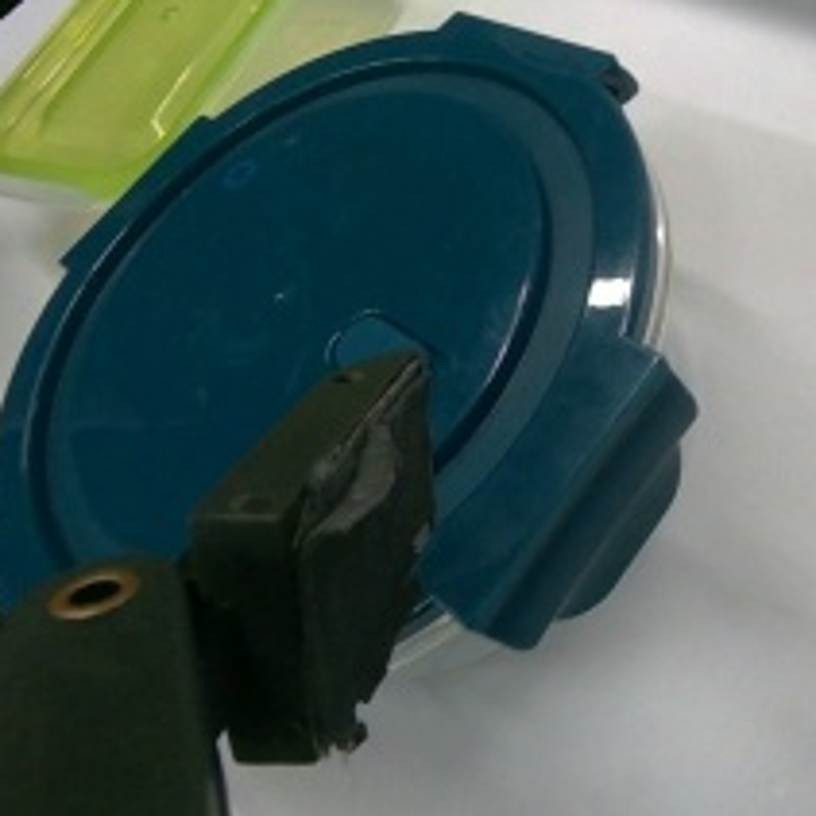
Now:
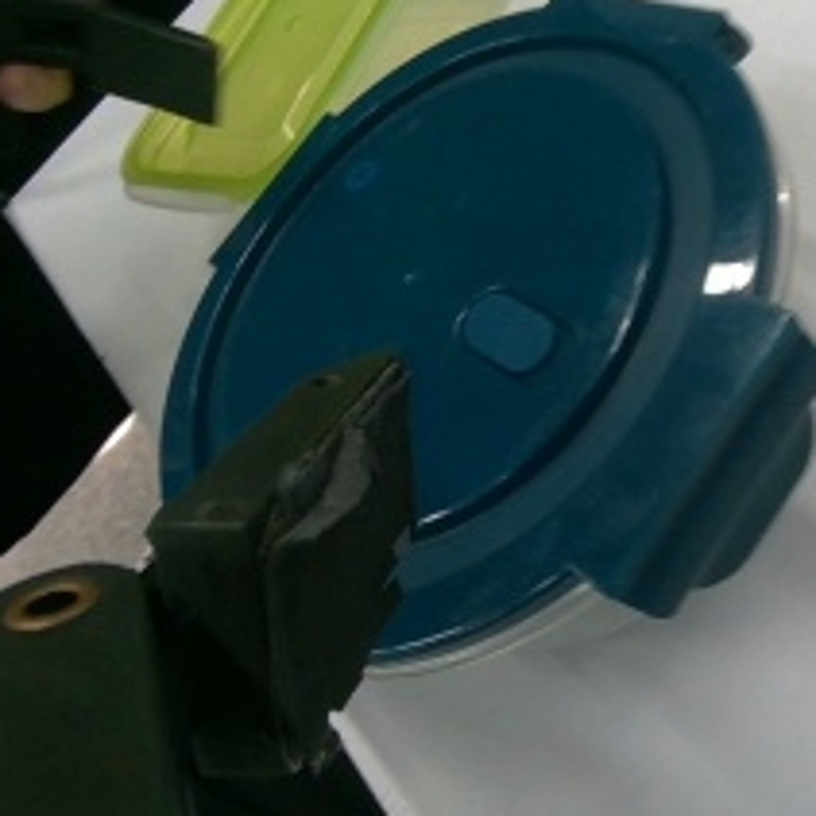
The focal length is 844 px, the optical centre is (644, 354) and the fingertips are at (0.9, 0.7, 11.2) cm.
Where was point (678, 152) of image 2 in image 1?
[561, 187]
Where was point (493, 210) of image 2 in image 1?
[372, 232]
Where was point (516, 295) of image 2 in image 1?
[391, 321]
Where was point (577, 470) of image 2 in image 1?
[445, 500]
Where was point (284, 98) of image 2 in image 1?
[156, 90]
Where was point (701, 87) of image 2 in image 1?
[588, 125]
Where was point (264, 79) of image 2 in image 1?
[135, 66]
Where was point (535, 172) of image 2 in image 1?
[418, 196]
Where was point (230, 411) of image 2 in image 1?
[74, 414]
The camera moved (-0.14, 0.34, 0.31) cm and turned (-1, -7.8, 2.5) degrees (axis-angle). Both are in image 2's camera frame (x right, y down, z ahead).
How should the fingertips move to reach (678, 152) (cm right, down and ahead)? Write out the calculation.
In image 1: (561, 187)
Lens distortion: small
Without the rotation = (561, 187) rotated by (1, 7.8, -2.5) degrees = (669, 174)
Shift in y = 174 - 152 = 22 px
Pixels from centre = 174 - 354 = -180 px
Depth = (focal length * move down - pixels from centre * move ahead) / shift = (844 * 0.34 - (-180) * 0.31) / 22 = (286.96 - (-55.8)) / 22 = 342.76 / 22 = 15.6 cm
Right of the camera = (x - centre x) * depth / focal length = (678 - 644) * 15.6 / 844 = 0.6 cm
Down from the camera = (y - centre y) * depth / focal length = (152 - 354) * 15.6 / 844 = -3.7 cm
Offset = (right, down, depth) - fingertips = (0.6, -3.7, 15.6) - (0.9, 0.7, 11.2) = (-0.3, -4.4, 4.4) cm
Would closing now pinch that exact spot? no
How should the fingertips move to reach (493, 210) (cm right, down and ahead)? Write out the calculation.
In image 1: (372, 232)
Lens distortion: small
Without the rotation = (372, 232) rotated by (1, 7.8, -2.5) degrees = (489, 230)
Shift in y = 230 - 210 = 20 px
Pixels from centre = 230 - 354 = -124 px
Depth = (focal length * move down - pixels from centre * move ahead) / shift = (844 * 0.34 - (-124) * 0.31) / 20 = (286.96 - (-38.44)) / 20 = 325.4 / 20 = 16.3 cm
Right of the camera = (x - centre x) * depth / focal length = (493 - 644) * 16.3 / 844 = -2.9 cm
Down from the camera = (y - centre y) * depth / focal length = (210 - 354) * 16.3 / 844 = -2.8 cm
Offset = (right, down, depth) - fingertips = (-2.9, -2.8, 16.3) - (0.9, 0.7, 11.2) = (-3.8, -3.5, 5.1) cm
Would closing now pinch that exact spot? no
